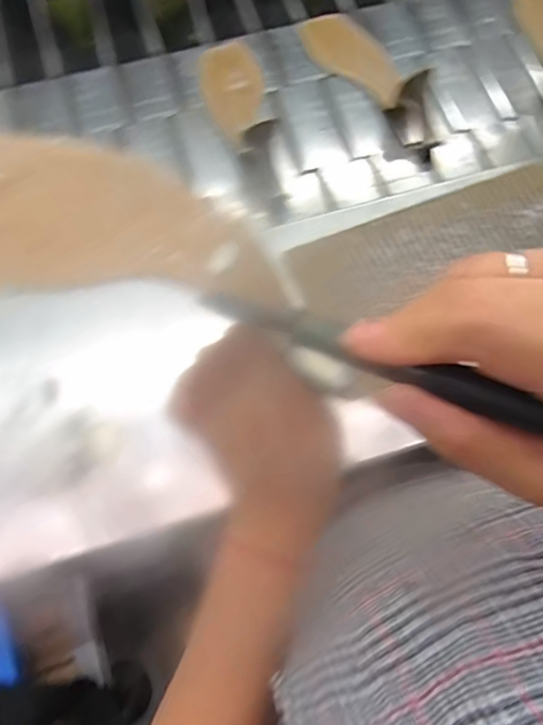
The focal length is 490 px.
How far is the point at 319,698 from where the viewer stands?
20.5 cm

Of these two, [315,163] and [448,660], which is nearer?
[448,660]

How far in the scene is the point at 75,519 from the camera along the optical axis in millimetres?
410

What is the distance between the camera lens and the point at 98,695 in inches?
18.10

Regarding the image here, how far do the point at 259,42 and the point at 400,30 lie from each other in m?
0.185

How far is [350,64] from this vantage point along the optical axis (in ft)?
2.001

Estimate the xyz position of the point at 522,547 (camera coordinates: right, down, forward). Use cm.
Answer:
(11.2, 8.3, 21.8)

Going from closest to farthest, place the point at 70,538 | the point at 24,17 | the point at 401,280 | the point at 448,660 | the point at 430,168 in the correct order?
the point at 448,660 < the point at 70,538 < the point at 401,280 < the point at 430,168 < the point at 24,17

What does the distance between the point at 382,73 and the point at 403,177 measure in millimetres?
143

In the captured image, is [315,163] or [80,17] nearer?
[315,163]

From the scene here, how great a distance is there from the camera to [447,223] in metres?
0.489

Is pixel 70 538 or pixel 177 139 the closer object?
pixel 70 538

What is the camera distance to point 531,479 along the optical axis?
0.149m

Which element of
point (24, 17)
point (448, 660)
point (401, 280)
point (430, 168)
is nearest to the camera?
point (448, 660)

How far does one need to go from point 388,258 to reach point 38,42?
0.534 m

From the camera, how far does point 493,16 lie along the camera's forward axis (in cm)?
64.6

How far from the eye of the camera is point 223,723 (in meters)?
0.263

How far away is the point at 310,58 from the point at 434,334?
60.8 centimetres

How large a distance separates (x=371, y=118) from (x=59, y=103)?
14.88 inches

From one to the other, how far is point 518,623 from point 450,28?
0.710m

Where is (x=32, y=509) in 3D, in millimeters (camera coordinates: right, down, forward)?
(-202, 124, 411)

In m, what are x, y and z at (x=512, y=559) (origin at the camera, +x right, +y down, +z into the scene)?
(0.106, 0.087, 0.214)

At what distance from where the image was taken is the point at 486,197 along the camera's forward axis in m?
0.490
